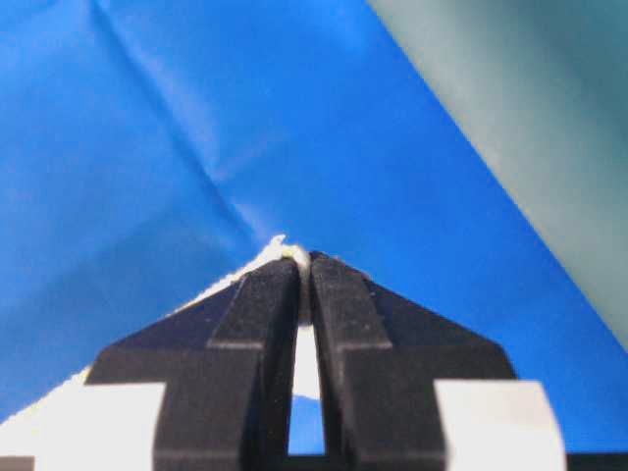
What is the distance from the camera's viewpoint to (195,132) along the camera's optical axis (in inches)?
13.34

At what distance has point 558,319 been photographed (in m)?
0.302

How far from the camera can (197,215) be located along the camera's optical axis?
1.064ft

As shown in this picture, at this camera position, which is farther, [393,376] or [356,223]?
[356,223]

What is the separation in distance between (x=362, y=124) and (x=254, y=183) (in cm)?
6.6

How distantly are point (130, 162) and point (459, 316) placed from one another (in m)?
0.185

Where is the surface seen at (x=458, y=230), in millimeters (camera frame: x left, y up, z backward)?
(-74, 7, -318)

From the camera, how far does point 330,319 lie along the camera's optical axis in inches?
4.16

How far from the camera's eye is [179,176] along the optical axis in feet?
1.086

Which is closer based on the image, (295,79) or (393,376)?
(393,376)

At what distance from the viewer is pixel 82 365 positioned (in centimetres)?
30.4

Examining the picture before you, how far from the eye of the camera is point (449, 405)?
78 mm

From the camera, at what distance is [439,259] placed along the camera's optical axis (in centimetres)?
31.3

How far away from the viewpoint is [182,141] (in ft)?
1.106

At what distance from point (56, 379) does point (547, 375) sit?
0.754 ft

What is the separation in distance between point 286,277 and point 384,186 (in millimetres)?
207

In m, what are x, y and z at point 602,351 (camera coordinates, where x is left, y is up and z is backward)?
(-0.136, -0.050, -0.296)

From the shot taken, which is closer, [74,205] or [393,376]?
[393,376]

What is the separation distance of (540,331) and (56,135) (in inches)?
10.49

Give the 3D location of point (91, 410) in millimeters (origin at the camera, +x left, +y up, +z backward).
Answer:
(27, -20, -78)

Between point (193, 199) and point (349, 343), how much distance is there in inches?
9.74
